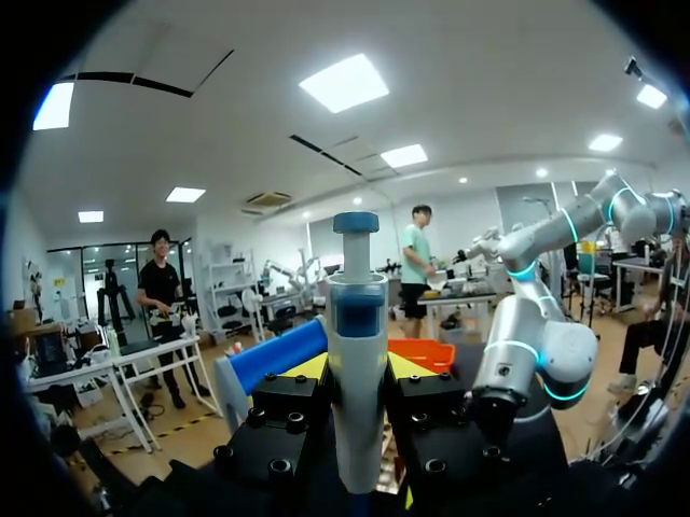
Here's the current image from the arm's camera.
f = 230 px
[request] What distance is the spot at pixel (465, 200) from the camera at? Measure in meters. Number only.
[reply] 4.743
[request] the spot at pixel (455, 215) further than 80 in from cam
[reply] Yes
